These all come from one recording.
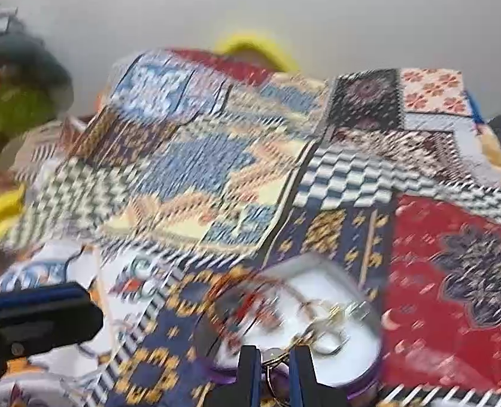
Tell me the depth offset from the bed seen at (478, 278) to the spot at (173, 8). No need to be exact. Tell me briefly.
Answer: Just about 1.14 meters.
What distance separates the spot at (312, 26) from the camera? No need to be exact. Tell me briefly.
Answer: I'd say 1.29 meters.
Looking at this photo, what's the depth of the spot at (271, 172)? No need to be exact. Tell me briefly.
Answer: Estimated at 0.36 meters.
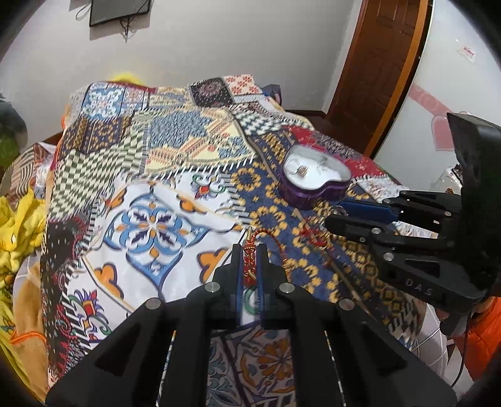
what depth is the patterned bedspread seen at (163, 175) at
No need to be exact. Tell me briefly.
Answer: Roughly 0.25 meters from the viewpoint.
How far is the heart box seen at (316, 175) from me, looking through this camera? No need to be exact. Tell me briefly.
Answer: It's about 0.26 meters away.
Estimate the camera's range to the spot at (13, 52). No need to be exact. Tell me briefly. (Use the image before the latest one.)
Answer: It's roughly 1.33 meters from the lens.
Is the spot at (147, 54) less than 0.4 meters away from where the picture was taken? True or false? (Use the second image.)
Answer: False
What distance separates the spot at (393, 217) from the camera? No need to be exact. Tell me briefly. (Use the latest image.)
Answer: Approximately 0.13 meters.
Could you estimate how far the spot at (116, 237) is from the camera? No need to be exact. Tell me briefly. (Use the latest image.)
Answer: The camera is 0.13 meters from the spot at (116, 237).
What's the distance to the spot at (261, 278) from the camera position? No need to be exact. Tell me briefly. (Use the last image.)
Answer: 0.09 meters from the camera.
